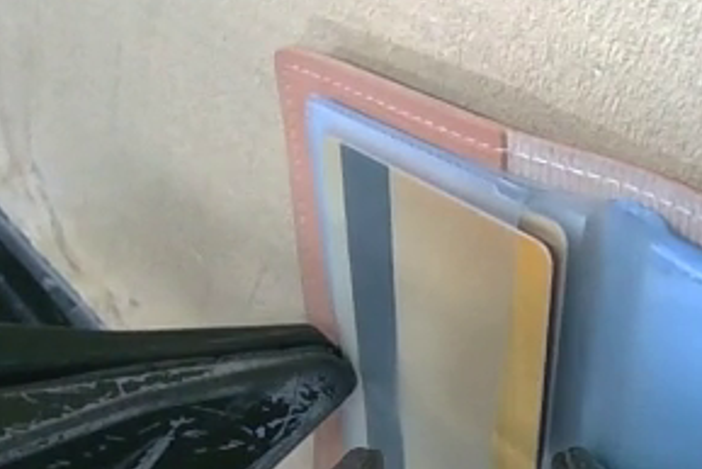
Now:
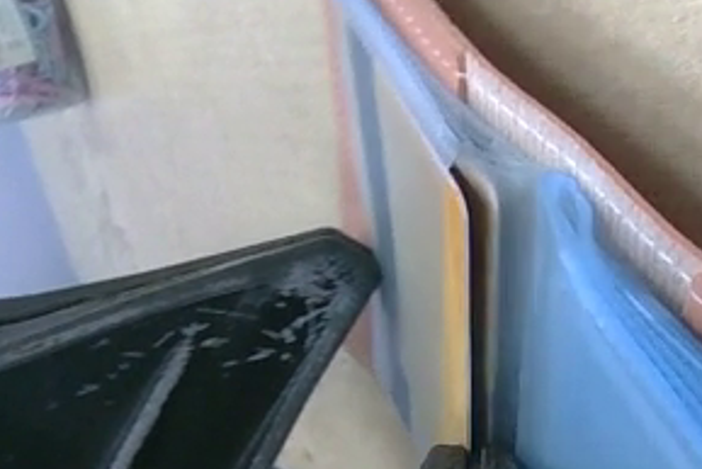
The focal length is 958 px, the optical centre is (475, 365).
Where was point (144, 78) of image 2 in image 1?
out of view
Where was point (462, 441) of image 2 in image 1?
moved
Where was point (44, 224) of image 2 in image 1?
out of view
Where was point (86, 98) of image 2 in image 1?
out of view
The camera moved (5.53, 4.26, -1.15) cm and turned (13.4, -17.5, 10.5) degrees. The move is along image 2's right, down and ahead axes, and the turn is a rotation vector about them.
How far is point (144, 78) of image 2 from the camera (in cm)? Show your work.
Same point in image 1: out of view, so can't triangulate
Depth by eye ≈ 30.4 cm
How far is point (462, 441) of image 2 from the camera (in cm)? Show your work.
Same point in image 1: it moved, so can't triangulate
Depth by eye ≈ 14.8 cm
